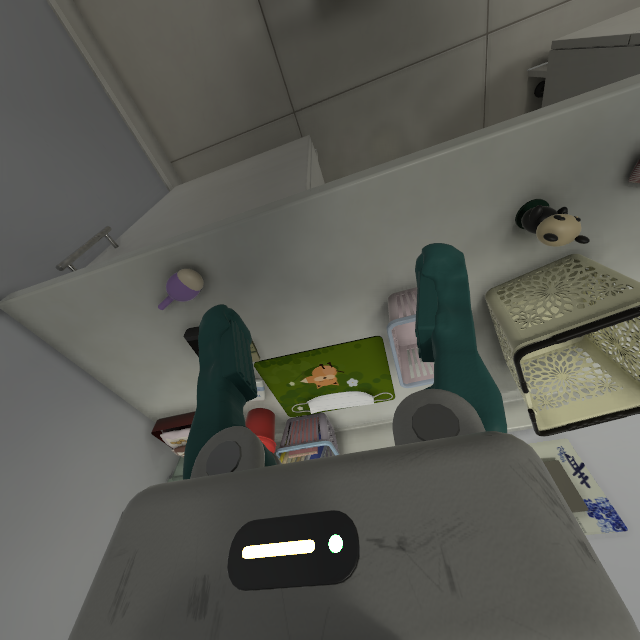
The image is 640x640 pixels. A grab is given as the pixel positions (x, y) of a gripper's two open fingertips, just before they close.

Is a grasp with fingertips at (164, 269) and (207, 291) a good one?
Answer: Yes

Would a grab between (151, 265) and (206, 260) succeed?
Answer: No

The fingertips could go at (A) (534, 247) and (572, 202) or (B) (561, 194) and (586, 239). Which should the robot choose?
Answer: A

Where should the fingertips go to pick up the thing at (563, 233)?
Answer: [[538, 206], [565, 248]]

